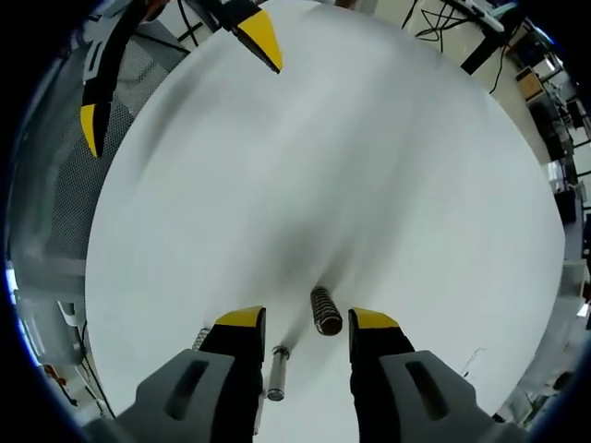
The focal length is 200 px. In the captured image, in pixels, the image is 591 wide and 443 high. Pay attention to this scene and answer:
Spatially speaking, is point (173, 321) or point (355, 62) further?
point (355, 62)

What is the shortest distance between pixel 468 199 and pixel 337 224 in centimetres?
15.9

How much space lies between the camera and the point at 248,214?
150mm

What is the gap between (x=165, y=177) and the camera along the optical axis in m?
0.15

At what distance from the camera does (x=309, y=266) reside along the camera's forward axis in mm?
150

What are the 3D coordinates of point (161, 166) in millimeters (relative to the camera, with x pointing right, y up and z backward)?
(-142, 58, -150)

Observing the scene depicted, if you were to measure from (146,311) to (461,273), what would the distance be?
1.104 feet

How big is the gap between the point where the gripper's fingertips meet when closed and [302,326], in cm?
3.1

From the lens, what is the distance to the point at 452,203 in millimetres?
157

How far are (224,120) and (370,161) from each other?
13.9cm

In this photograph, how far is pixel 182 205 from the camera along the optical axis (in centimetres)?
14.9

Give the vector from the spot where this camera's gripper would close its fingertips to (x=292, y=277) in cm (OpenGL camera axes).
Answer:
(-1.3, 2.1, -2.3)

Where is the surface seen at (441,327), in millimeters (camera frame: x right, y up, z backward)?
(149, -110, -149)

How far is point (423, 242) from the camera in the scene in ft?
0.50

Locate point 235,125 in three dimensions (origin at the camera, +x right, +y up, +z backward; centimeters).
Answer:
(-6.2, 9.2, -15.4)

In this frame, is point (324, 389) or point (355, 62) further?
point (355, 62)

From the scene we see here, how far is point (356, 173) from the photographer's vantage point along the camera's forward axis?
0.507 feet

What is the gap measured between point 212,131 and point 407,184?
0.608 feet

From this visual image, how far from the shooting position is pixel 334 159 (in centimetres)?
15.5

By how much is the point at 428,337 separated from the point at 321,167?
7.90 inches

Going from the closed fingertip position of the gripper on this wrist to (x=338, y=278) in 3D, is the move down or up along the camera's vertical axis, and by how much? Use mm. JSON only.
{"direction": "up", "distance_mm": 20}

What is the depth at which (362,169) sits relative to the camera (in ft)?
0.51

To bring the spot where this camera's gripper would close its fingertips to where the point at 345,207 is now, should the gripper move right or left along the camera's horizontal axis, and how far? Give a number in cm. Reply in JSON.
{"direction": "right", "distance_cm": 3.0}

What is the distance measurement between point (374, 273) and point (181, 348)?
202 millimetres
